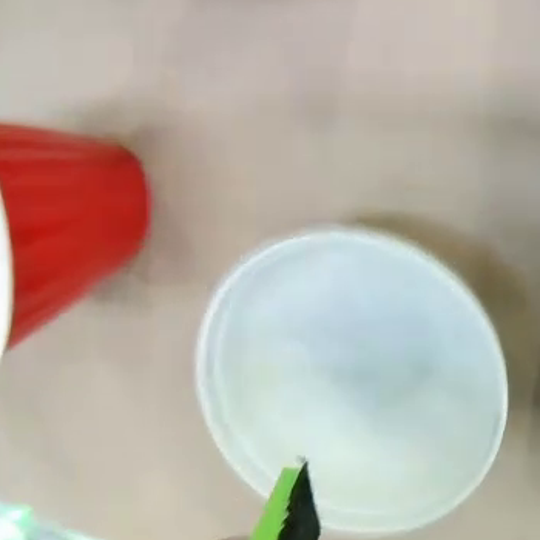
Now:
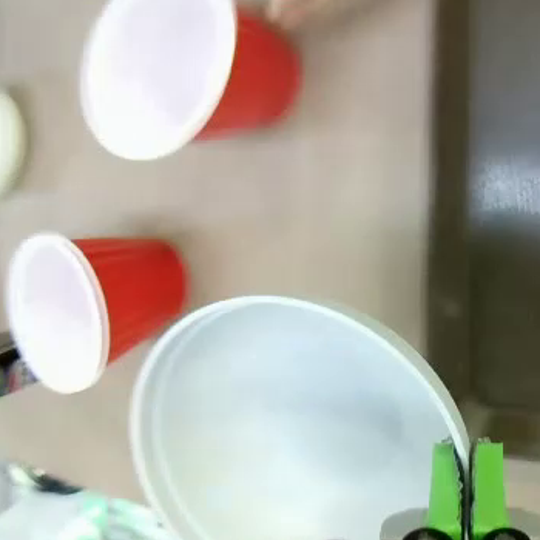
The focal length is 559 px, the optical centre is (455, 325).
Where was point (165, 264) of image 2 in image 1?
[120, 179]
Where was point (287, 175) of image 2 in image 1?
[338, 41]
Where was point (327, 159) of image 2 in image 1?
[411, 21]
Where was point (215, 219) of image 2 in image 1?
[204, 111]
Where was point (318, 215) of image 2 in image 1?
[386, 107]
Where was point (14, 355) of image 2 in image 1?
out of view
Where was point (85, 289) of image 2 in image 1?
out of view
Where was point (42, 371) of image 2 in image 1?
out of view
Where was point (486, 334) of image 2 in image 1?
out of view
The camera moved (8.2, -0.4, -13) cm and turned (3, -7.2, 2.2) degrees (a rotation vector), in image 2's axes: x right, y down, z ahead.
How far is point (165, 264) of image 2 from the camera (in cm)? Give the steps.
Same point in image 1: (120, 179)
Lens distortion: too large to triangulate
Depth ≈ 34.8 cm
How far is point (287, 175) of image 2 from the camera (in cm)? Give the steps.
Same point in image 1: (338, 41)
Lens distortion: too large to triangulate
Depth ≈ 33.6 cm
